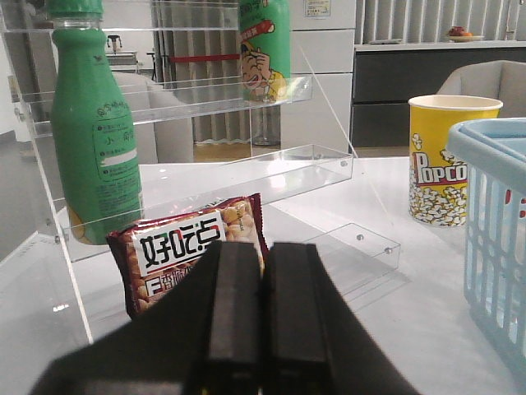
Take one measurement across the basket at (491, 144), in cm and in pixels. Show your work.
Actual span ≈ 20.3 cm
Edge pixels: (486, 119), (486, 336)
Span in the image = 336 − 119 = 217 px
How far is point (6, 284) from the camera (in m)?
0.484
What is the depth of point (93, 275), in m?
0.498
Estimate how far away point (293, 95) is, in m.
0.523
